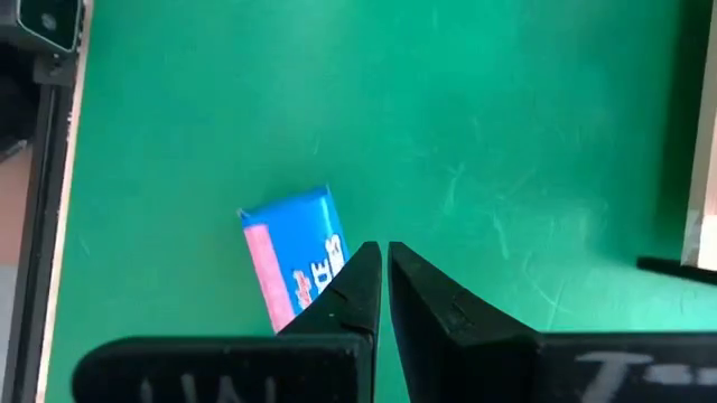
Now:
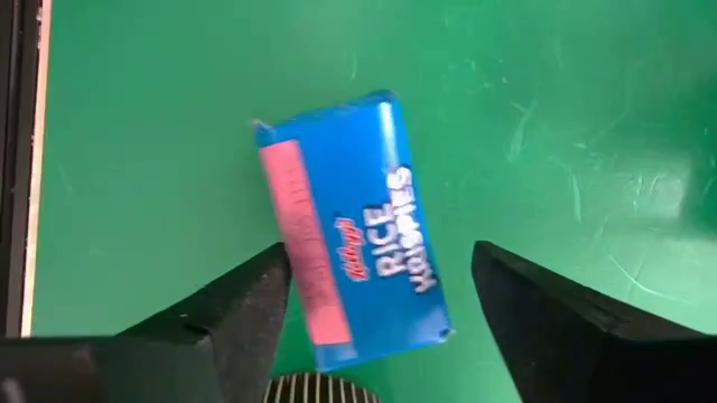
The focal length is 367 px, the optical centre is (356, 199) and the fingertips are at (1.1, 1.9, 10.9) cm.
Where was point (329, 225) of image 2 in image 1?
[289, 277]
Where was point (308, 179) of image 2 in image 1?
[273, 249]
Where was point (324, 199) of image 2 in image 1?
[284, 260]
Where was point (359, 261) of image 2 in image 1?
[309, 299]
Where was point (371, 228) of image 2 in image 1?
[316, 277]
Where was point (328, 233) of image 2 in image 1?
[288, 282]
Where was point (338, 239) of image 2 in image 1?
[296, 285]
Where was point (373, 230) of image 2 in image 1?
[318, 278]
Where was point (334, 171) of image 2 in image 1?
[290, 242]
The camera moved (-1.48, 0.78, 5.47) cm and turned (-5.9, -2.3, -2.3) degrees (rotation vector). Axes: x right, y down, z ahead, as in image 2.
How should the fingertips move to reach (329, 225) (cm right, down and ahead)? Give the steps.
Match in image 1: (289, 277)
Lens distortion: small
Corrected for the turn = (289, 277) rotated by (5.9, 2.3, 2.3) degrees = (303, 235)
Disparity in x = 303 - 329 = -26 px
Pixels from centre = 303 - 356 = -53 px
Depth = (focal length * move right - pixels from centre * move ahead) / disparity = (367 * (-1.48) - (-53) * 5.47) / (-26) = (-543.16 - (-289.91)) / (-26) = -253.25 / (-26) = 9.7 cm
Right of the camera = (x - centre x) * depth / focal length = (329 - 356) * 9.7 / 367 = -0.7 cm
Down from the camera = (y - centre y) * depth / focal length = (225 - 199) * 9.7 / 367 = 0.7 cm
Offset = (right, down, depth) - fingertips = (-0.7, 0.7, 9.7) - (1.1, 1.9, 10.9) = (-1.8, -1.2, -1.2) cm
Between the fingers? maybe
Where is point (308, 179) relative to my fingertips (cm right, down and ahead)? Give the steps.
Match in image 1: (273, 249)
Lens distortion: small
Corrected for the turn = (273, 249) rotated by (5.9, 2.3, 2.3) degrees = (288, 208)
Disparity in y = 208 - 179 = 29 px
Pixels from centre = 208 - 199 = 9 px
Depth = (focal length * move down - pixels from centre * move ahead) / disparity = (367 * 0.78 - 9 * 5.47) / 29 = (286.26 - 49.23) / 29 = 237.03 / 29 = 8.2 cm
Right of the camera = (x - centre x) * depth / focal length = (308 - 356) * 8.2 / 367 = -1.1 cm
Down from the camera = (y - centre y) * depth / focal length = (179 - 199) * 8.2 / 367 = -0.4 cm
Offset = (right, down, depth) - fingertips = (-1.1, -0.4, 8.2) - (1.1, 1.9, 10.9) = (-2.2, -2.3, -2.7) cm
Between the fingers? no
